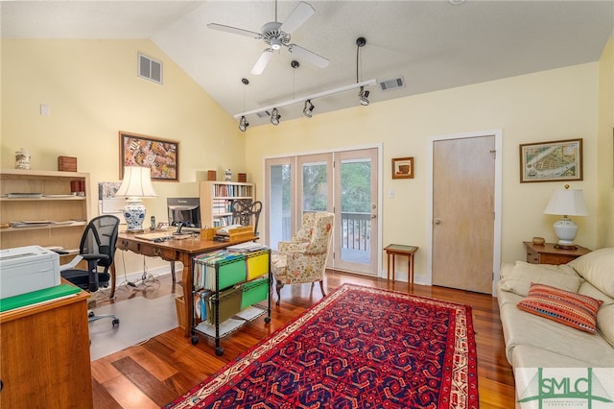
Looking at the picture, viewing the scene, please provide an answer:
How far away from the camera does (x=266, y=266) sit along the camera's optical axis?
2635 mm

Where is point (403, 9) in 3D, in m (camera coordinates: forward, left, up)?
(2.68, -0.95, 1.93)

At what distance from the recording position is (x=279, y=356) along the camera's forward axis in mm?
2035

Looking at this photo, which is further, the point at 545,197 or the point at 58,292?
the point at 545,197

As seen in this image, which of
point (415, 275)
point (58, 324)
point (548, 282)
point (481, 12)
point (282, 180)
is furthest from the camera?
point (282, 180)

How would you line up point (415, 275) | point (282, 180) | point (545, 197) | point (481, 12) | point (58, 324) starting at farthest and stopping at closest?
1. point (282, 180)
2. point (415, 275)
3. point (545, 197)
4. point (481, 12)
5. point (58, 324)

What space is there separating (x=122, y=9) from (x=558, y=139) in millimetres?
5033

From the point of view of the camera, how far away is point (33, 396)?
3.95 feet

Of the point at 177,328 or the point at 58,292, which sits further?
the point at 177,328

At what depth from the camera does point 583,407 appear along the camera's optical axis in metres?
1.12

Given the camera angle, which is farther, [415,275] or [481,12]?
[415,275]

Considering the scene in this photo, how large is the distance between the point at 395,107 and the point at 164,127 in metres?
3.54

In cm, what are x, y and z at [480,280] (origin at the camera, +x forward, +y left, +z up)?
(345, -220, -97)

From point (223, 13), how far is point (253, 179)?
288cm

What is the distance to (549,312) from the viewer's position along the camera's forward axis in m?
1.82

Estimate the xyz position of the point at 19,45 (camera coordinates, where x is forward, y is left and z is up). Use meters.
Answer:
(2.97, 3.15, 1.74)

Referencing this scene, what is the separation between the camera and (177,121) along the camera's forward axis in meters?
4.42

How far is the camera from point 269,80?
13.5 feet

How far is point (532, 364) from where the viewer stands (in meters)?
1.36

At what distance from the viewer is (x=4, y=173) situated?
271cm

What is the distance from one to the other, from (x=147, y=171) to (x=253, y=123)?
2.45 m

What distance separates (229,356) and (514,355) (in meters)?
1.87

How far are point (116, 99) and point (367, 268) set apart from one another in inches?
171
